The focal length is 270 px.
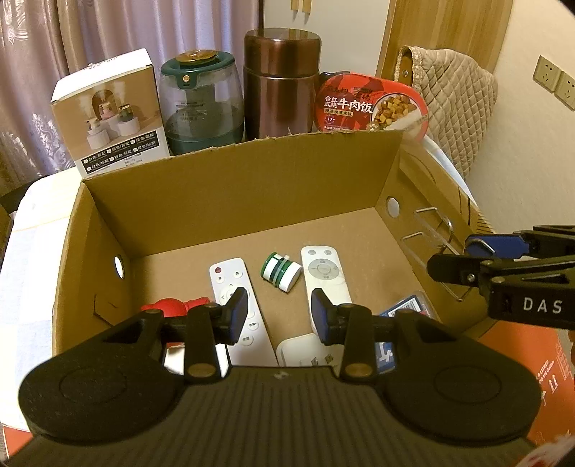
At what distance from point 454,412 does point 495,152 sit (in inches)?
37.28

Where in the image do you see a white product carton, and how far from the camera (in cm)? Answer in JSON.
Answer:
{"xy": [108, 111], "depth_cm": 24.4}

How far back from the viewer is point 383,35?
40.6cm

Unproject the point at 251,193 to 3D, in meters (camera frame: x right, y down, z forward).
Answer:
(-0.029, -0.036, 0.266)

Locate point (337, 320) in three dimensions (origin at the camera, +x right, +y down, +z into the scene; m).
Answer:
(0.022, 0.036, 0.100)

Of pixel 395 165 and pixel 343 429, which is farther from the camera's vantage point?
pixel 395 165

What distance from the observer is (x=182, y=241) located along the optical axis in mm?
290

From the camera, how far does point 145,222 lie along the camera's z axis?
0.809ft

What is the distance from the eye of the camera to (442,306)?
0.250 meters

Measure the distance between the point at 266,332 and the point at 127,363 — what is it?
0.668ft

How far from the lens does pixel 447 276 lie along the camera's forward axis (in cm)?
14.2

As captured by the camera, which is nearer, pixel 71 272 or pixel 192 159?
pixel 71 272

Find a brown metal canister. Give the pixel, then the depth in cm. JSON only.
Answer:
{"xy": [280, 83], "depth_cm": 32.4}

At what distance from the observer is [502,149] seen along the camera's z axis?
0.615 metres

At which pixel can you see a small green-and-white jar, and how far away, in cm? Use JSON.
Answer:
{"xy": [280, 271], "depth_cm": 26.1}

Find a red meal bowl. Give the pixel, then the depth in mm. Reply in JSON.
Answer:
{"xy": [370, 104], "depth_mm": 394}

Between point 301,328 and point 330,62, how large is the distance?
25.94 inches

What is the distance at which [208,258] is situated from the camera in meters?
0.294

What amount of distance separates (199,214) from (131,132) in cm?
14.9

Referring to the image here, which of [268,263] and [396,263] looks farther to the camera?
[396,263]

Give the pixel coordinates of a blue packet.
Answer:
(410, 305)

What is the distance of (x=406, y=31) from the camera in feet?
1.276

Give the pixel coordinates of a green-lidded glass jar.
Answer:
(201, 104)
